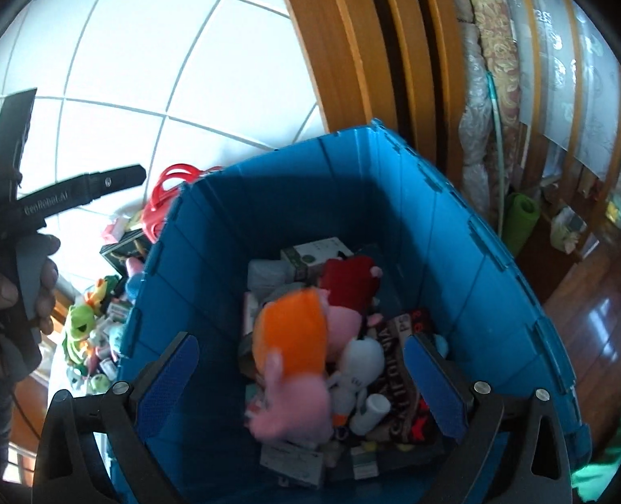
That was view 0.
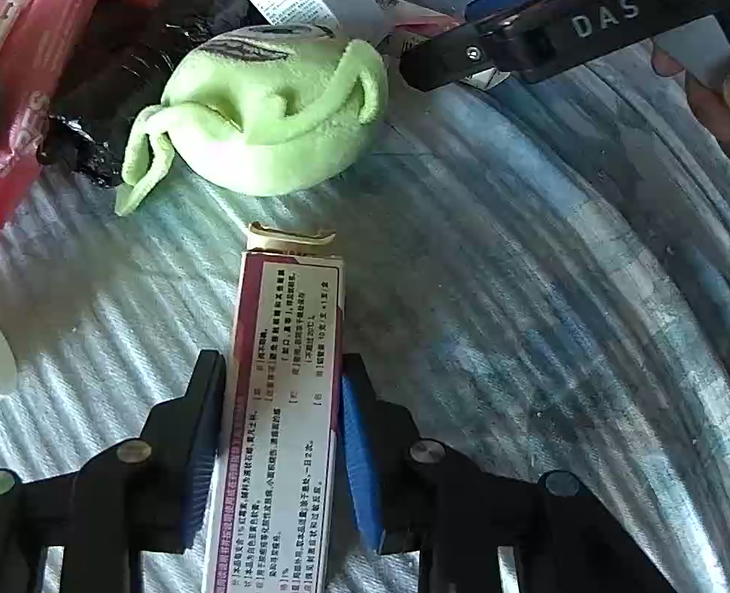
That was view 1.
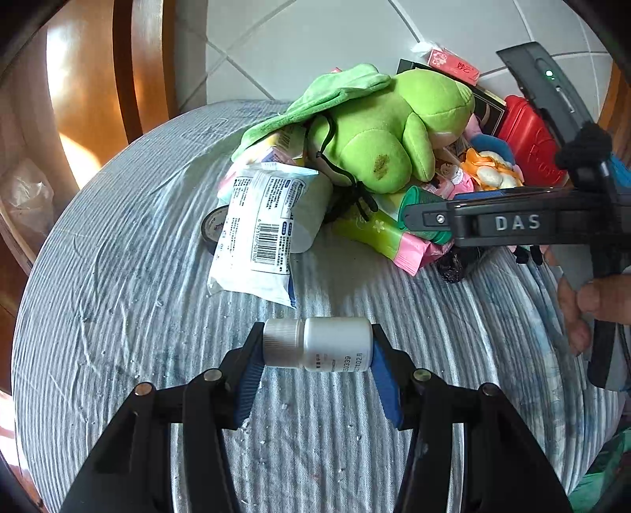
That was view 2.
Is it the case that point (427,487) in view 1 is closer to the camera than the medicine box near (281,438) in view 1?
yep
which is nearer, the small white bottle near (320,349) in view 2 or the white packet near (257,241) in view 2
the small white bottle
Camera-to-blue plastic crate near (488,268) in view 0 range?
approx. 7.3 inches
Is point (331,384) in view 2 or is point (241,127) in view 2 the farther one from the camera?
point (241,127) in view 2
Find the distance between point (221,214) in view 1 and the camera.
approx. 5.7 inches
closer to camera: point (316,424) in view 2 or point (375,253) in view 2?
point (316,424) in view 2
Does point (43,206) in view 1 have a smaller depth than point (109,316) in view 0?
yep
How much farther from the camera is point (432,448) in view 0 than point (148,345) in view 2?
4.6 inches
